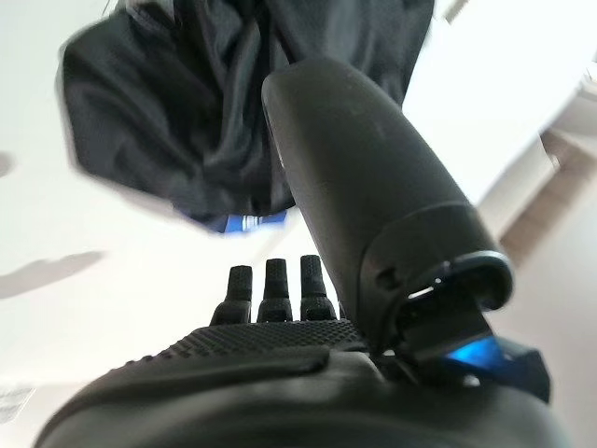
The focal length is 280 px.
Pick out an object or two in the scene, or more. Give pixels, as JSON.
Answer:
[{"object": "black cloth", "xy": [187, 112]}]

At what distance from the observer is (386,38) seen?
32.5 centimetres

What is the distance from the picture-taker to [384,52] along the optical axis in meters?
0.332

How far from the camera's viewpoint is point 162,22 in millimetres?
235

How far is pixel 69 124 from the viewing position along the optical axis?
10.20 inches

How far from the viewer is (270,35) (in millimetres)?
236

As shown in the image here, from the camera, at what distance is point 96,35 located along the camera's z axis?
227mm

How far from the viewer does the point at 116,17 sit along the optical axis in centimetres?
22.9
